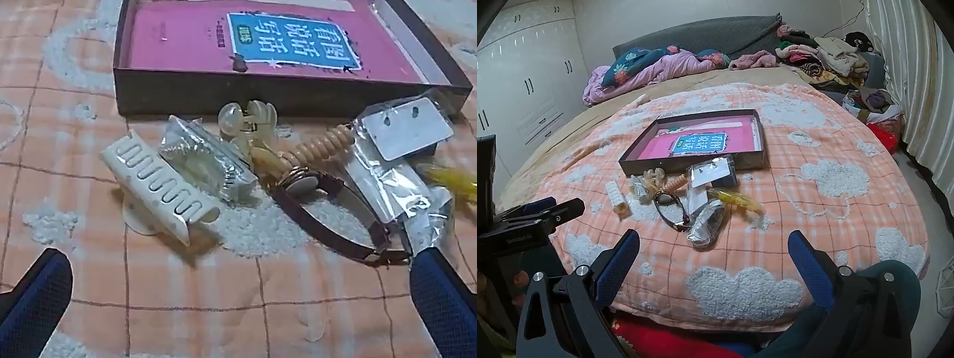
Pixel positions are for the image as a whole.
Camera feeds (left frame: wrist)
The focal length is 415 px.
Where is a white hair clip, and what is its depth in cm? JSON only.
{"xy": [163, 188], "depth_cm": 22.7}
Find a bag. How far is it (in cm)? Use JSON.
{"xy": [405, 130], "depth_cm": 28.5}
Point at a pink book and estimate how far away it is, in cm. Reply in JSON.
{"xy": [280, 45], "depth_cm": 38.5}
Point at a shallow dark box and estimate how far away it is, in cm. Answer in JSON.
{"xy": [417, 28], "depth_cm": 41.4}
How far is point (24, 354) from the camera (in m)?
0.077
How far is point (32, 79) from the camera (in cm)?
30.9
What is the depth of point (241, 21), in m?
0.404
